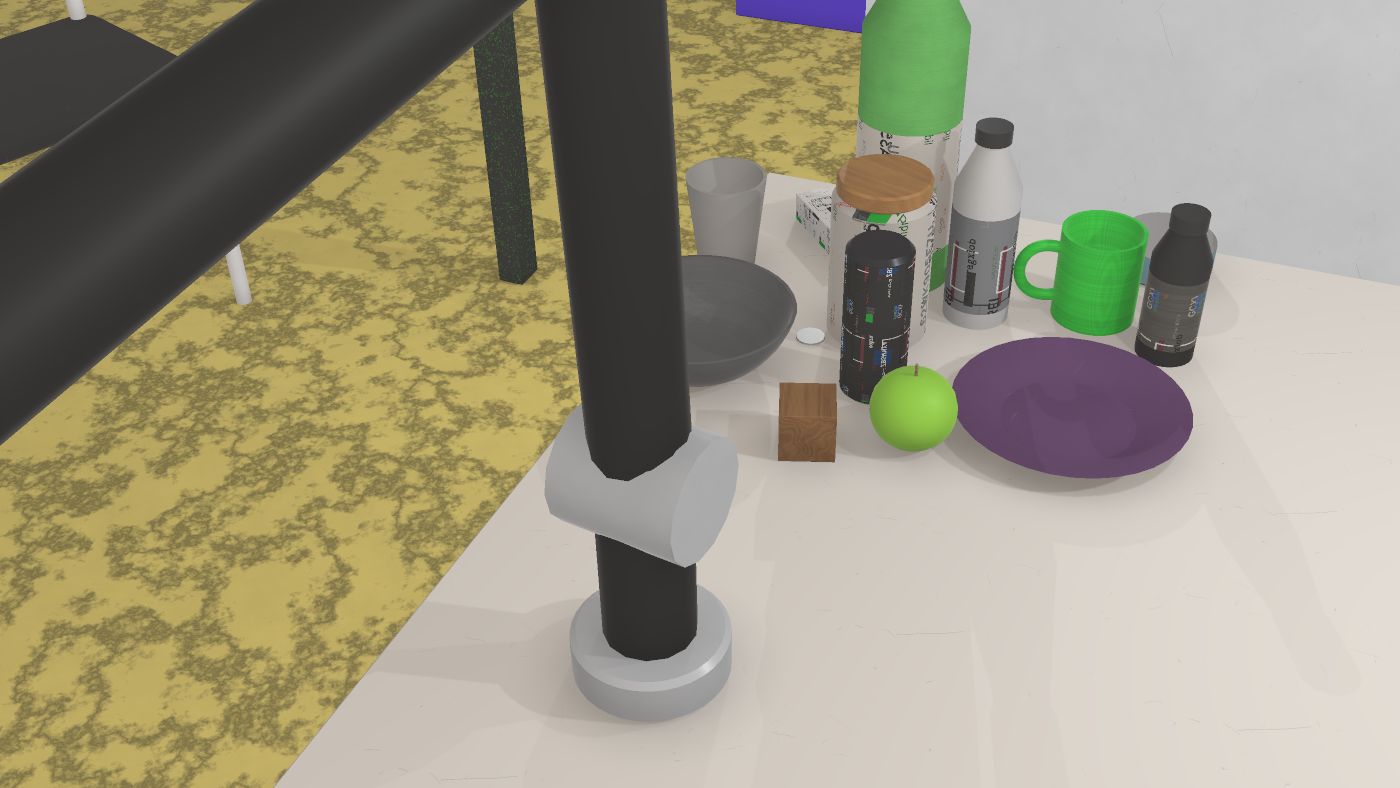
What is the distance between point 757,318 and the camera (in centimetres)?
125.3

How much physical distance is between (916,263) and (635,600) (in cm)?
43.3

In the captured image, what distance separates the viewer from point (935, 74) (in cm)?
119.0

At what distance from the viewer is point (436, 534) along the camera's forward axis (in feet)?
7.413

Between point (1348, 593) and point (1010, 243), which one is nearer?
point (1348, 593)

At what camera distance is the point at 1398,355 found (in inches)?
48.29

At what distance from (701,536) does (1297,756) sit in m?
0.384

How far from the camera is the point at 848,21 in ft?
12.350

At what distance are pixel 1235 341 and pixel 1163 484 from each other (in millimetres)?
213

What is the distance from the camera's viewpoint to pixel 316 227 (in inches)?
119.02

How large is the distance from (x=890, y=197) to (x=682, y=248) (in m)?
1.793

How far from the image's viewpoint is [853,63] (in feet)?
11.894

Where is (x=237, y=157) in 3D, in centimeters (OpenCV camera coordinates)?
(-15.1, -7.7, 48.7)

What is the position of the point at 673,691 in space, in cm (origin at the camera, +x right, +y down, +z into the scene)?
(-1.6, 18.1, 90.6)

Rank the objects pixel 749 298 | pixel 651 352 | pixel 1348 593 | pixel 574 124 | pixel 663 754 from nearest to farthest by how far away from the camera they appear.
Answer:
pixel 574 124, pixel 651 352, pixel 663 754, pixel 1348 593, pixel 749 298

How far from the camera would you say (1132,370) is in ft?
3.903

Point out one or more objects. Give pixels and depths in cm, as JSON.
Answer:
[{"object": "can", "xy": [875, 310], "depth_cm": 112.7}]

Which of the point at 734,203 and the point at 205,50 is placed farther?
the point at 734,203
